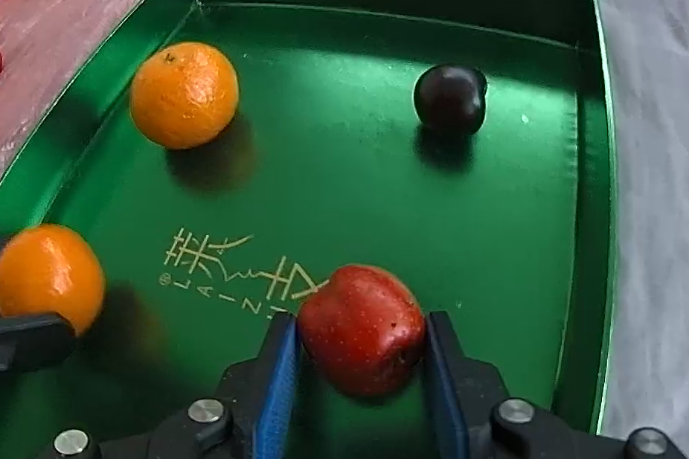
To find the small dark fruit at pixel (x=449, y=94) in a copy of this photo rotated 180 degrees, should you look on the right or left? left
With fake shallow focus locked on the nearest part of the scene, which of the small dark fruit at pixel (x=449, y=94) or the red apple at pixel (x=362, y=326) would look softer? the small dark fruit
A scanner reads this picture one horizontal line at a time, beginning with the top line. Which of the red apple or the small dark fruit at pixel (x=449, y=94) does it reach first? the small dark fruit
